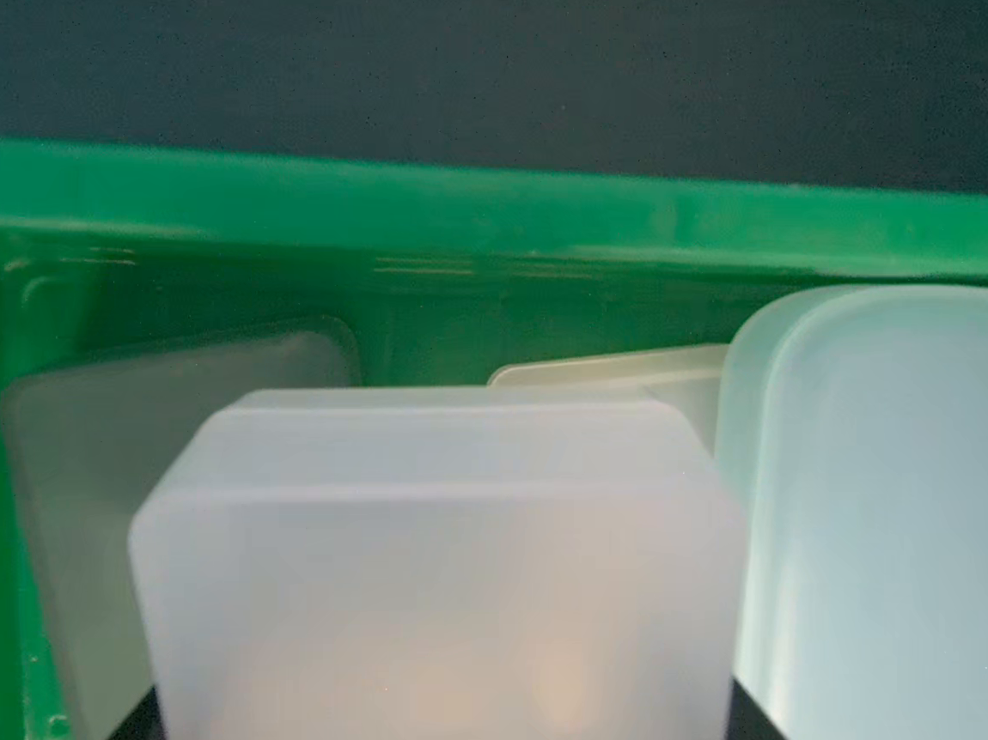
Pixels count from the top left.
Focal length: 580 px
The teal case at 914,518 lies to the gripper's right.
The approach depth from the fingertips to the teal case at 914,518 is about 2.1cm.
